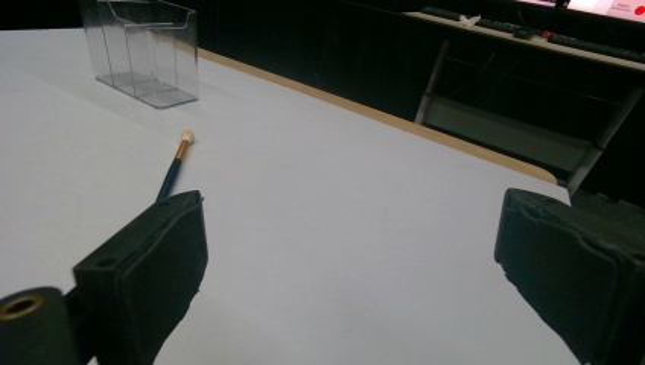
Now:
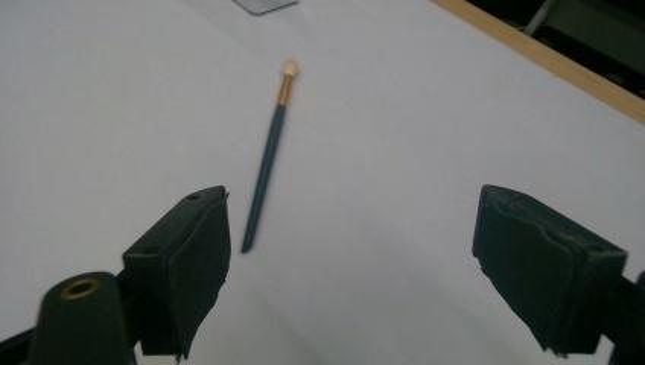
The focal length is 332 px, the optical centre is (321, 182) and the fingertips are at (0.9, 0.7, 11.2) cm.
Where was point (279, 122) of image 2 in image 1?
[175, 170]
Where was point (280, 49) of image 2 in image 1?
[180, 127]
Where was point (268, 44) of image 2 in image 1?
[169, 125]
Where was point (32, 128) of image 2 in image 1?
out of view
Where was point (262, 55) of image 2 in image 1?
[163, 132]
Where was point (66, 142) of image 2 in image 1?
out of view
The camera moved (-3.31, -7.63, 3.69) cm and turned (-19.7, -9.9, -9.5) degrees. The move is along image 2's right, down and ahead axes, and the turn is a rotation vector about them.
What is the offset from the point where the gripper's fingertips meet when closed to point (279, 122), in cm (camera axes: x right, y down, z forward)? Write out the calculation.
Match in image 1: (175, 170)
Lens distortion: small
Corrected for the turn = (175, 170) rotated by (19.7, 9.9, 9.5) degrees = (244, 33)
Shift in y = 33 - 122 = -89 px
Pixels from centre = 33 - 182 = -149 px
Depth = (focal length × move down - pixels from centre × move ahead) / shift = (332 × (-7.63) - (-149) × 3.69) / (-89) = (-2533.16 - (-549.81)) / (-89) = -1983.35 / (-89) = 22.3 cm
Right of the camera = (x - centre x) × depth / focal length = (279 - 321) × 22.3 / 332 = -2.8 cm
Down from the camera = (y - centre y) × depth / focal length = (122 - 182) × 22.3 / 332 = -4.0 cm
From the fingertips = (right, down, depth) - fingertips = (-2.8, -4.0, 22.3) - (0.9, 0.7, 11.2) = (-3.7, -4.7, 11.1) cm
Between the fingers? no
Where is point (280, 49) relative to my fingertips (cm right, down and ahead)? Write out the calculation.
Match in image 1: (180, 127)
Lens distortion: small
Corrected for the turn = (180, 127) rotated by (19.7, 9.9, 9.5) degrees = (251, -16)
Shift in y = -16 - 49 = -65 px
Pixels from centre = -16 - 182 = -198 px
Depth = (focal length × move down - pixels from centre × move ahead) / shift = (332 × (-7.63) - (-198) × 3.69) / (-65) = (-2533.16 - (-730.62)) / (-65) = -1802.54 / (-65) = 27.7 cm
Right of the camera = (x - centre x) × depth / focal length = (280 - 321) × 27.7 / 332 = -3.4 cm
Down from the camera = (y - centre y) × depth / focal length = (49 - 182) × 27.7 / 332 = -11.1 cm
From the fingertips = (right, down, depth) - fingertips = (-3.4, -11.1, 27.7) - (0.9, 0.7, 11.2) = (-4.3, -11.8, 16.5) cm
Between the fingers? no
